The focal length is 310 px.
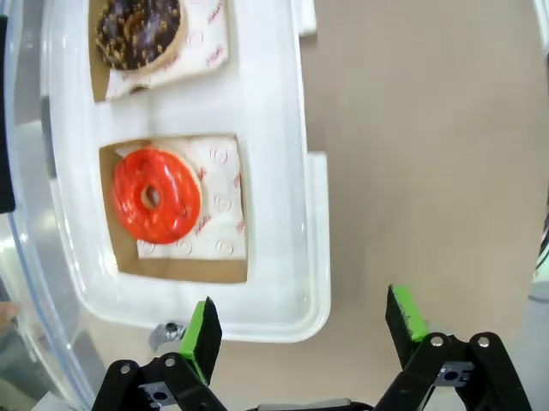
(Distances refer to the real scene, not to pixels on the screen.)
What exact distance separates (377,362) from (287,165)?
0.251 m

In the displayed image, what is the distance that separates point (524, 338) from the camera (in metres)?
0.289

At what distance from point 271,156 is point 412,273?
18.2 centimetres

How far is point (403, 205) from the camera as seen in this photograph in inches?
10.77

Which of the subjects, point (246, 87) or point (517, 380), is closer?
point (517, 380)

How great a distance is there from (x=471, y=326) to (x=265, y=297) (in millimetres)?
245

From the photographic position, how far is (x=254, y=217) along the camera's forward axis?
0.286m

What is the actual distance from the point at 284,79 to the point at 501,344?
9.59 inches

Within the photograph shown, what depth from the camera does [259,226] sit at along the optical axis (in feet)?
0.941

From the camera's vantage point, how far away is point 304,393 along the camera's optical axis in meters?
0.349

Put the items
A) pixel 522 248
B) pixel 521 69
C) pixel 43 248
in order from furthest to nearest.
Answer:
pixel 43 248 > pixel 522 248 > pixel 521 69

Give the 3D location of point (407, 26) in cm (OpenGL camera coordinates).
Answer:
(12.0, 16.5, -22.9)

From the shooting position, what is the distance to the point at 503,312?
286 mm

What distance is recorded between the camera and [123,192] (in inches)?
10.45

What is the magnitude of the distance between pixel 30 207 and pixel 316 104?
354mm

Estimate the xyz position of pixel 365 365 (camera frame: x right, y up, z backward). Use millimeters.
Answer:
(109, -184, -325)

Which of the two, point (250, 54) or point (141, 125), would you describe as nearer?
point (250, 54)

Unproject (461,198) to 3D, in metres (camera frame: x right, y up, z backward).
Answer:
(0.182, 0.011, -0.263)

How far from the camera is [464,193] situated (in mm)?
261

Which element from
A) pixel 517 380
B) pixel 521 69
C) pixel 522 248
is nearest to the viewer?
pixel 517 380

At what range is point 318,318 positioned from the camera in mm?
288

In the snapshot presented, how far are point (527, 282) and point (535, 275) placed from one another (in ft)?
0.049

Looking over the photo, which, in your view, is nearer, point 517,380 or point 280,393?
point 517,380
